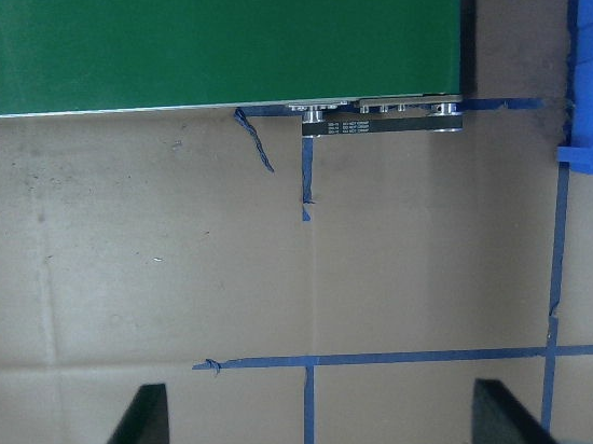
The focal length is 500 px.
The z-distance from the camera to the spot at pixel (138,221) is 45.7 cm.
In this image, the depth of the spot at pixel (135,17) is roughly 36.1 cm.
The picture puts the spot at pixel (353,63) at a depth of 37.4 cm.
The spot at pixel (257,232) is at a depth of 46.5 cm.
The z-distance from the camera to the spot at pixel (311,139) is 45.2 cm.
